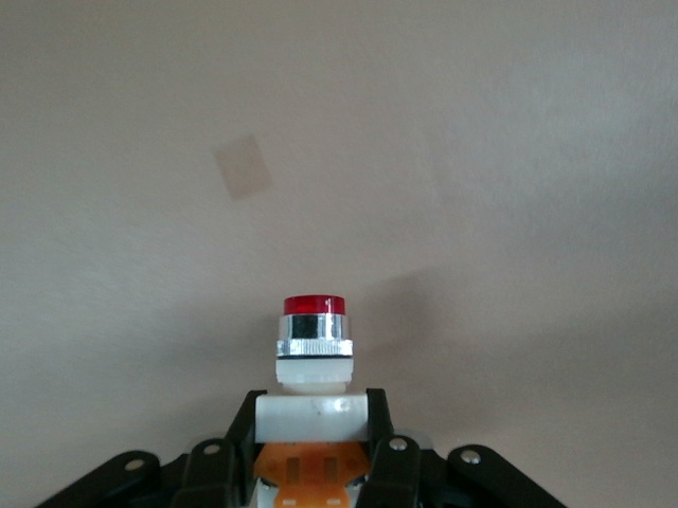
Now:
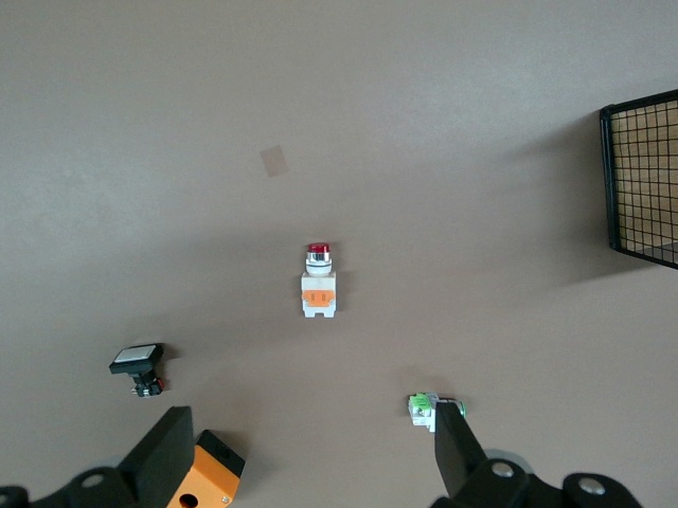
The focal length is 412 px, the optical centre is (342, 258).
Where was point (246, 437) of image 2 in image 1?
out of view
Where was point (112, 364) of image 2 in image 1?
out of view
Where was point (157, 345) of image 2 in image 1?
out of view
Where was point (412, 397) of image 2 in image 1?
out of view
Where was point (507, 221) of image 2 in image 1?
out of view
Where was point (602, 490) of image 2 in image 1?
on the gripper
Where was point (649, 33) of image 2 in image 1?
out of view
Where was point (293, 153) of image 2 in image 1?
[280, 143]
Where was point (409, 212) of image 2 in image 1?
[550, 253]
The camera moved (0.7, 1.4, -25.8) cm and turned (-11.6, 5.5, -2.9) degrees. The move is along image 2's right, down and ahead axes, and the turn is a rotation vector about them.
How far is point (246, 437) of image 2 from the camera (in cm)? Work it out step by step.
Same point in image 1: out of view, so can't triangulate
Depth by eye ≈ 52.3 cm
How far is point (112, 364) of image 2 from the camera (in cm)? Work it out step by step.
Same point in image 1: out of view, so can't triangulate
Depth by eye ≈ 47.0 cm
